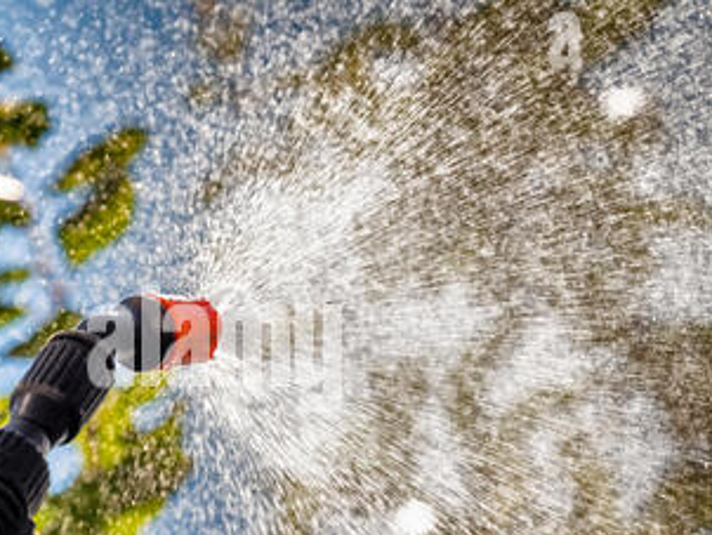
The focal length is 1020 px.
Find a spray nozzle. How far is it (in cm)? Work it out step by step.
Pixel: (159, 331)
Opposite edges: (78, 328), (218, 333)
Span in the image = √((218 - 78)² + (333 - 328)²) = 140 px
Physical span ≈ 4.8 cm
Distance = focal length × physical span / span in the image = 1020 × 4.8 / 140 = 35.0 cm
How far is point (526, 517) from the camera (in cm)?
67.0
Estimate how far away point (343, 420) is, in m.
0.657
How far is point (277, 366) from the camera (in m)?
0.622
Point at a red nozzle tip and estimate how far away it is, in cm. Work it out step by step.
Pixel: (189, 331)
Opposite edges: (187, 300), (194, 361)
Span in the image = √((194 - 187)² + (361 - 300)²) = 61 px
Physical span ≈ 2.3 cm
Distance = focal length × physical span / span in the image = 1020 × 2.3 / 61 = 38.5 cm
